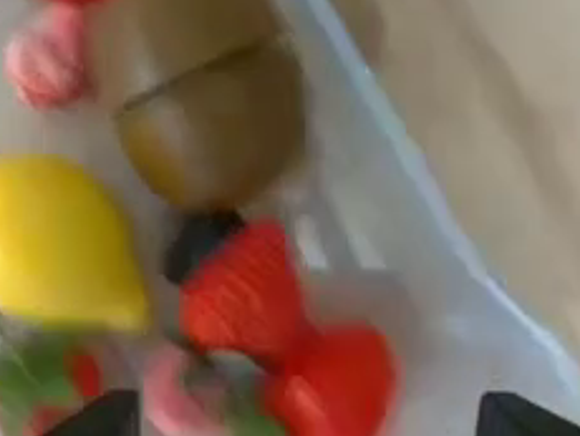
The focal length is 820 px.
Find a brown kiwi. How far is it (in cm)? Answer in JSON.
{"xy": [210, 76], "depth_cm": 18.9}
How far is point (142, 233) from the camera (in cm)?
24.0
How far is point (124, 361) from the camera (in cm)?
24.3
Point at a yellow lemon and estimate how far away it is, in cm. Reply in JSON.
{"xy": [44, 243], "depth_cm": 20.5}
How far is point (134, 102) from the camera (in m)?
0.196
